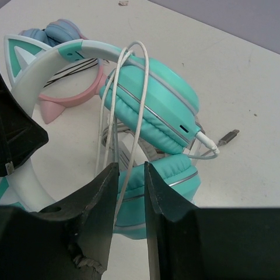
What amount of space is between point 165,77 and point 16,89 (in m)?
0.136

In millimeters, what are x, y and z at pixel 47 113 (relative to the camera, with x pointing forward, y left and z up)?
(465, 188, 54)

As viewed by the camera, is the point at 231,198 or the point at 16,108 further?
the point at 231,198

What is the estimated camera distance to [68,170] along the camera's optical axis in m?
0.432

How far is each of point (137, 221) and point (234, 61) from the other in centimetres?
54.1

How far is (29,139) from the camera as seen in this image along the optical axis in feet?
0.720

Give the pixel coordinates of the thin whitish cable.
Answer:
[143,100]

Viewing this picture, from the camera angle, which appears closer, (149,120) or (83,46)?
(149,120)

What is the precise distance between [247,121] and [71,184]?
15.47 inches

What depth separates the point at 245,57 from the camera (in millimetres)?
583

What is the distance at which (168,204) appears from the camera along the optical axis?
0.082 meters

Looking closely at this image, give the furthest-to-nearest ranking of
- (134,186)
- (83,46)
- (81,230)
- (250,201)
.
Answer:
(250,201) > (83,46) > (134,186) > (81,230)

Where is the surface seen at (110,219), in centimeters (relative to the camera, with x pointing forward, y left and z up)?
(12.6, 1.6, -4.4)

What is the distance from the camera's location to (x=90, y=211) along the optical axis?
0.249 ft

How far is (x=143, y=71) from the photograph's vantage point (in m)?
0.177

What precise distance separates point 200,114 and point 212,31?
0.274 metres

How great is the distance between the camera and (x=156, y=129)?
17.3 centimetres

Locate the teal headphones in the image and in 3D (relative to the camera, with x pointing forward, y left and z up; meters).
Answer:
[152, 111], at (0.170, -0.009, 0.021)

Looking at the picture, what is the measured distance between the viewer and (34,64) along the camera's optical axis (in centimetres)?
20.5
